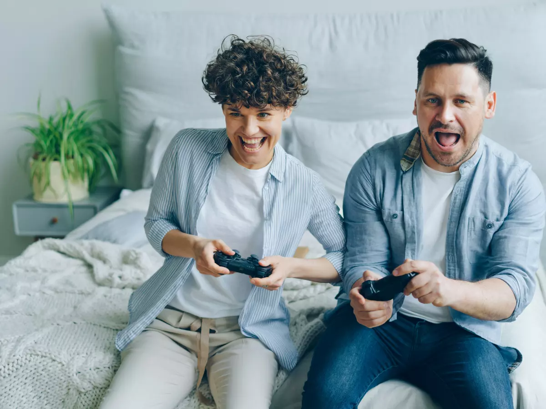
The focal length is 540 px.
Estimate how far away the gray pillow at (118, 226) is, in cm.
199.1
